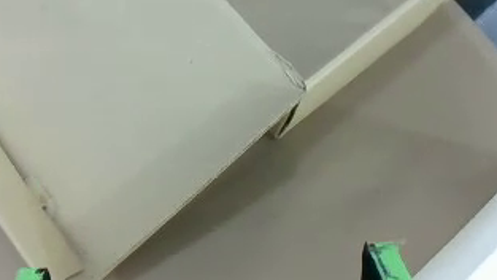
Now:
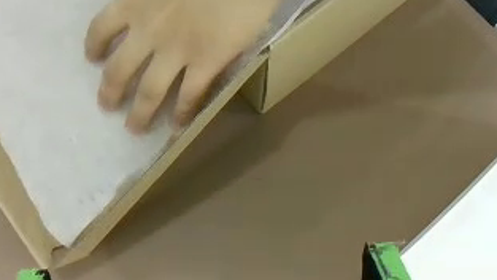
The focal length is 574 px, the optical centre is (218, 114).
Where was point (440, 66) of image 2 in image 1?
[451, 92]
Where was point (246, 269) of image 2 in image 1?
out of view
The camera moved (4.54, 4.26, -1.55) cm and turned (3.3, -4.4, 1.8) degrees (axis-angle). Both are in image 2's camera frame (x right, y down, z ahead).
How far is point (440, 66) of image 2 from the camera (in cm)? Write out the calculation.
Match in image 1: (451, 92)
Lens distortion: too large to triangulate
Estimated depth ≈ 47.1 cm
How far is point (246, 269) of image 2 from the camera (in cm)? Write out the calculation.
Match in image 1: out of view, so can't triangulate
Estimated depth ≈ 41.4 cm
